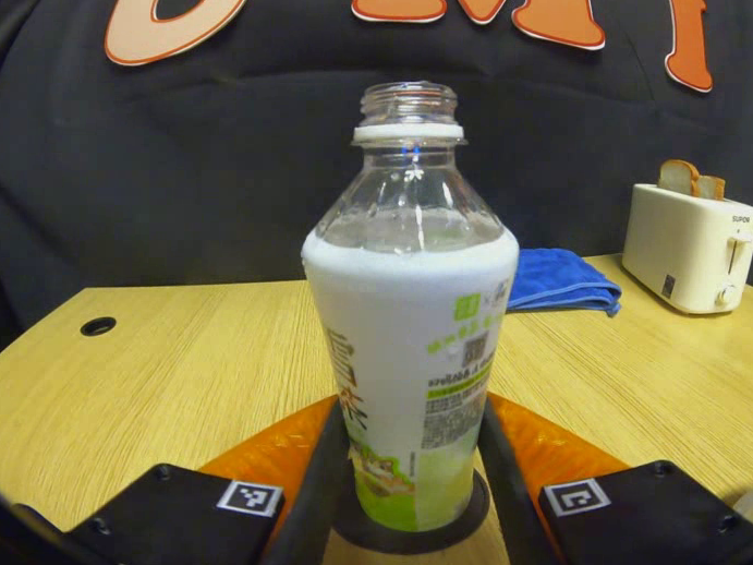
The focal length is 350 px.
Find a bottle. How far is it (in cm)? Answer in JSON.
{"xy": [408, 255], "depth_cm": 8.5}
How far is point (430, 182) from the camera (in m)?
0.098
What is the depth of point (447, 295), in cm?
8.5
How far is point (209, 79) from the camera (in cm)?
41.7
